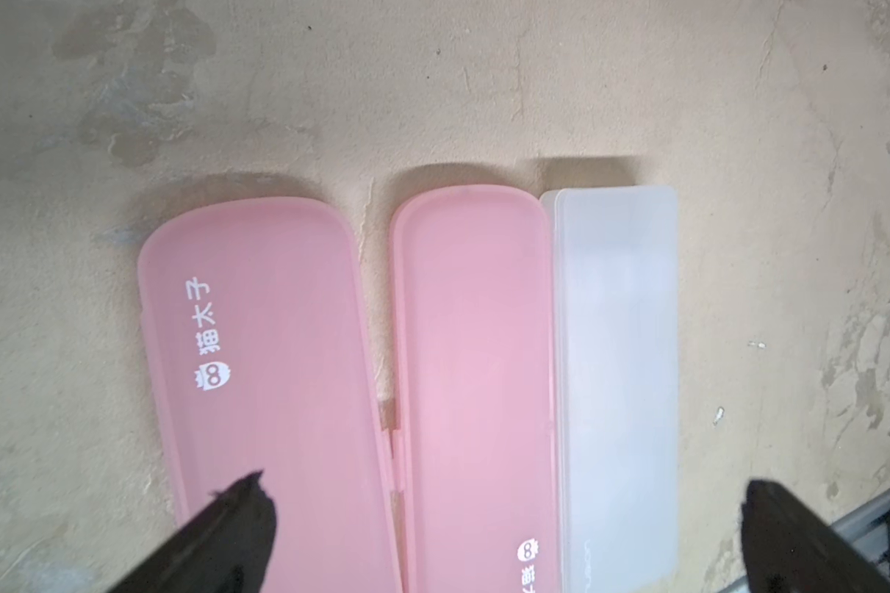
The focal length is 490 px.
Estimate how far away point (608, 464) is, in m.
0.254
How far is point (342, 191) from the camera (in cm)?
21.1
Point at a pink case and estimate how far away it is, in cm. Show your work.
Position in the image: (472, 282)
Edges: (393, 434), (555, 430)
Span in the image = √((555 - 393)² + (434 - 430)²) = 162 px
True span ≈ 7.9 cm
Depth = focal length × true span / span in the image = 490 × 7.9 / 162 = 23.9 cm
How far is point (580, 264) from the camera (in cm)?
25.0
